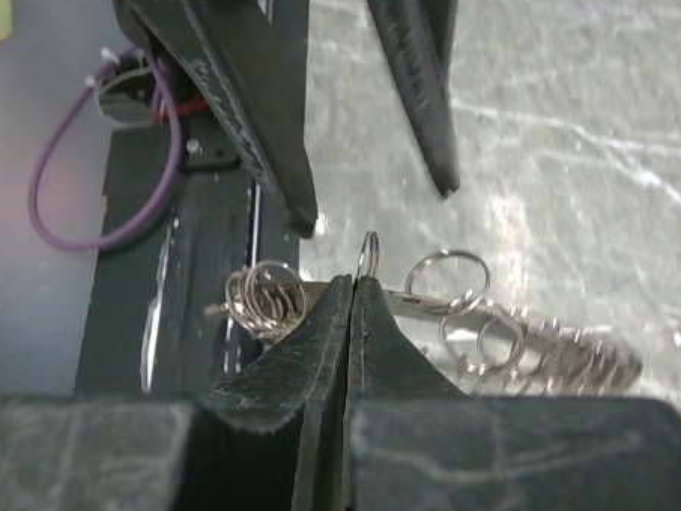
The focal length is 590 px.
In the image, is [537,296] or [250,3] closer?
[250,3]

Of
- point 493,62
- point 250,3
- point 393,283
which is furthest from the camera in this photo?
point 493,62

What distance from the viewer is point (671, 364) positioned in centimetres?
37.1

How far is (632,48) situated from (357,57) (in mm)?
233

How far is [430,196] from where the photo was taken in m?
0.445

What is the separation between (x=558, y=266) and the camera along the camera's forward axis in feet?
1.336

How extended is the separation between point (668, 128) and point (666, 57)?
71 mm

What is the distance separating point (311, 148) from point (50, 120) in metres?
0.242

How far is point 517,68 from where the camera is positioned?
478 mm

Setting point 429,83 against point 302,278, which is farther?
point 302,278

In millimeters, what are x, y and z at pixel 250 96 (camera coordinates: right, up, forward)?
(-20, 35, 128)

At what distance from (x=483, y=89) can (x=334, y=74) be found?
12.9cm

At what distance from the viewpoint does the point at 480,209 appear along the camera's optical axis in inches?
17.07

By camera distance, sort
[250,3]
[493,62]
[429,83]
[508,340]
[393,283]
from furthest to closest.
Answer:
1. [493,62]
2. [393,283]
3. [508,340]
4. [250,3]
5. [429,83]

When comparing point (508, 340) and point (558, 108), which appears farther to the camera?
point (558, 108)

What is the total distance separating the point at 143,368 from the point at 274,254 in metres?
0.120

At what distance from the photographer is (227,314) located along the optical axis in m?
0.427

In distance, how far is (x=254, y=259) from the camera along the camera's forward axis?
44.9 cm

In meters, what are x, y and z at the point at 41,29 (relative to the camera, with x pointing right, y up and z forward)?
(-0.294, 0.222, 0.580)

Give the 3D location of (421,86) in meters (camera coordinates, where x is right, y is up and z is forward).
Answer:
(0.017, 0.035, 0.119)

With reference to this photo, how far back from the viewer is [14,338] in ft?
1.479

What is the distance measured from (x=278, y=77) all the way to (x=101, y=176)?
38.8 centimetres

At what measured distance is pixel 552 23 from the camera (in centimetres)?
49.2
